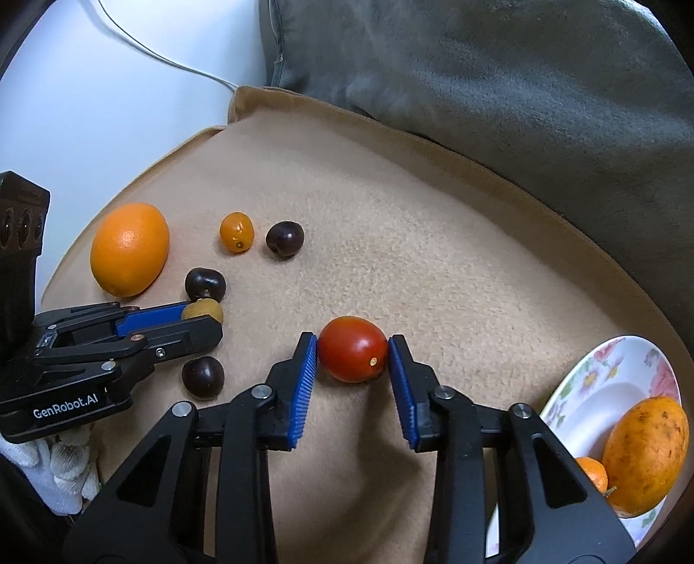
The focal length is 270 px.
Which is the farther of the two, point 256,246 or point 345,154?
point 345,154

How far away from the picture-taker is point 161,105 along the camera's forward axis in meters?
0.201

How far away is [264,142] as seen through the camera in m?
0.238

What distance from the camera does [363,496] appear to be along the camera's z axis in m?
0.093

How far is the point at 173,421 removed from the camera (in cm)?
5.7

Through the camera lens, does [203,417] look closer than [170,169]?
Yes

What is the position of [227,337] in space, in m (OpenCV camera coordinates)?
(-0.071, 0.037, 0.142)

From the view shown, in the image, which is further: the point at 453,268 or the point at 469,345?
the point at 453,268

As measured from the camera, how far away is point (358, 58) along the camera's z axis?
0.596ft

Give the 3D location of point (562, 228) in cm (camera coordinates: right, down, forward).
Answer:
(14.3, -3.0, 13.5)

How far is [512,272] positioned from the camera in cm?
14.1

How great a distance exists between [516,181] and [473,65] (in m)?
0.082

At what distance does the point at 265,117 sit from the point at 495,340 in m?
0.313

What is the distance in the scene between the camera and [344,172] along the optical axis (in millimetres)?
198

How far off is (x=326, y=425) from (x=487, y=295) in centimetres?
11.0

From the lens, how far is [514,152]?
0.130 metres

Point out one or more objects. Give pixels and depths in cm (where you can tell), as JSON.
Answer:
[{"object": "mango", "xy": [646, 453]}, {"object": "tan blanket", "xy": [433, 243], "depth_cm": 15.8}, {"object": "plate", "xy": [577, 390]}, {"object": "tomato", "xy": [352, 349], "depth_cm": 10.8}]

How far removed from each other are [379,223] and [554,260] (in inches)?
4.82
